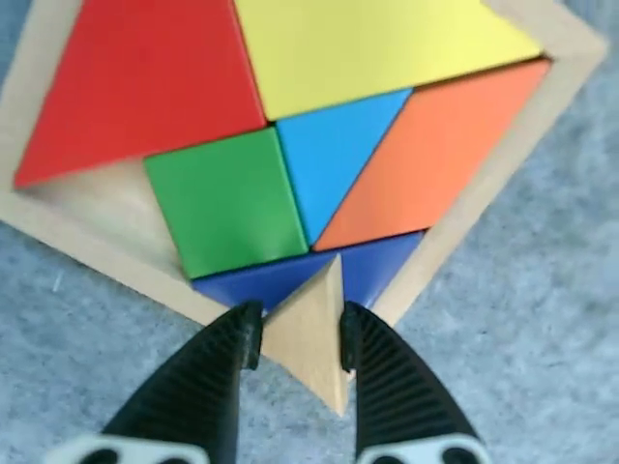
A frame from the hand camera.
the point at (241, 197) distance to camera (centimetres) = 12
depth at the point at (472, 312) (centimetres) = 14
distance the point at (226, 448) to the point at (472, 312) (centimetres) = 9
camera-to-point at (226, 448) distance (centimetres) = 8
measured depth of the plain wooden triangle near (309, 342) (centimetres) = 12
